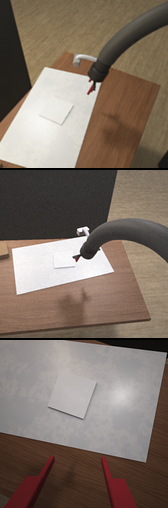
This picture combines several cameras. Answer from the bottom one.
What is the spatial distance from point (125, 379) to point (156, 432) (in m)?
0.17

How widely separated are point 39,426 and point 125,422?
246 millimetres

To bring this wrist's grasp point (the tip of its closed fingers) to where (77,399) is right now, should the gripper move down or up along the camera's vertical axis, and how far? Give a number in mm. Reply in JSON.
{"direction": "up", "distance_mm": 115}

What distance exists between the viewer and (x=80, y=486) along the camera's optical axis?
23.9 centimetres

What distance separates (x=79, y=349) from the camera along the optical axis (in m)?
0.24

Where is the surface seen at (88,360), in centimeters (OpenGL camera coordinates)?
(1.3, 18.1, -23.6)

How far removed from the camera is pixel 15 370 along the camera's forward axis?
25.1 centimetres

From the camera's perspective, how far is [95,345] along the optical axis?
0.23 meters

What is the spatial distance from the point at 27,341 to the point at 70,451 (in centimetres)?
35.4

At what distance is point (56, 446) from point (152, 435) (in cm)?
27.0

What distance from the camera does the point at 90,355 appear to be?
23.6cm

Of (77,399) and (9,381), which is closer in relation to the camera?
(77,399)

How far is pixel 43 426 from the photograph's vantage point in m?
0.24

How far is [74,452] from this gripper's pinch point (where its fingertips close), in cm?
13.5

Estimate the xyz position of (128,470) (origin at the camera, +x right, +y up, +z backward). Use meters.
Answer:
(0.123, -0.131, -0.230)

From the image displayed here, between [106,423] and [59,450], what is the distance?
0.522 ft

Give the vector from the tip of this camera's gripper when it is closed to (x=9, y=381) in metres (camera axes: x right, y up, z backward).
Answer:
(-0.220, 0.176, -0.140)

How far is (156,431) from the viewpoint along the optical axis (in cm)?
22.6

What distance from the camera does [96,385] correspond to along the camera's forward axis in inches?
9.23

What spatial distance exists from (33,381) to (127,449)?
1.107ft

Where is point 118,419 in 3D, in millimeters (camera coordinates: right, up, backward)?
(96, 14, -230)

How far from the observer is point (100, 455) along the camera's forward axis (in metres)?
0.24
